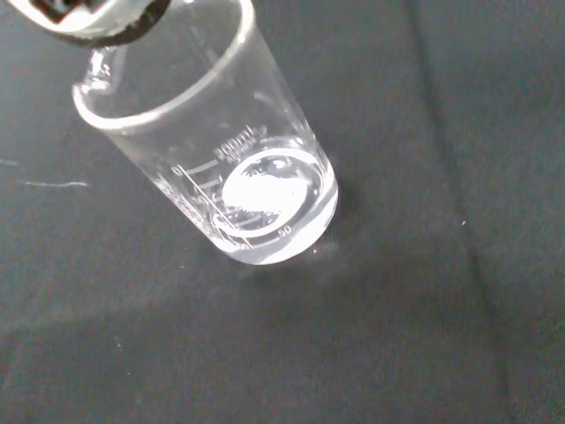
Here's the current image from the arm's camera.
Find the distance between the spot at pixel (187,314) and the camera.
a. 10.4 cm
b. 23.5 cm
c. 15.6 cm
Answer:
b
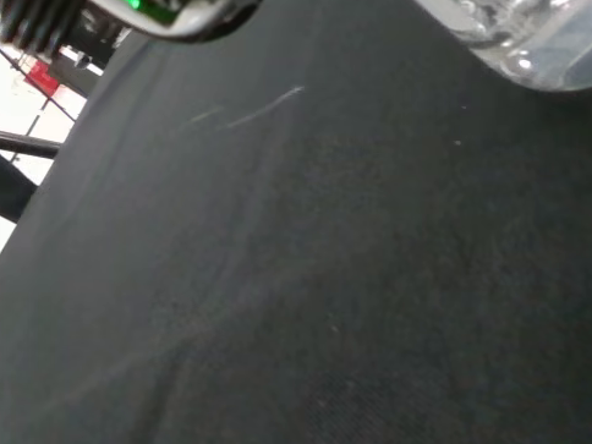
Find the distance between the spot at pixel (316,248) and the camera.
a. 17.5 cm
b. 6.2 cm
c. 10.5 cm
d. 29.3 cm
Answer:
a
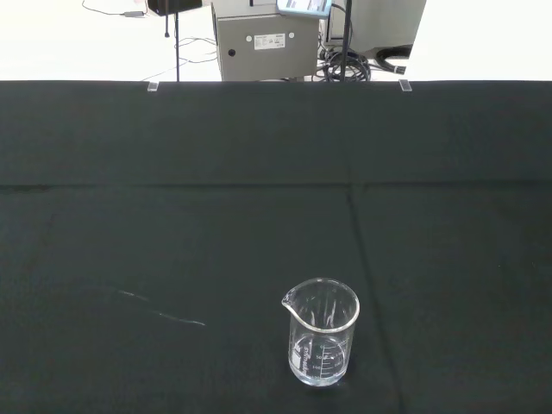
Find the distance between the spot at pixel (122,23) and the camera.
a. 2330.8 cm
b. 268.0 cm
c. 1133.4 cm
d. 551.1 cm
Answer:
b
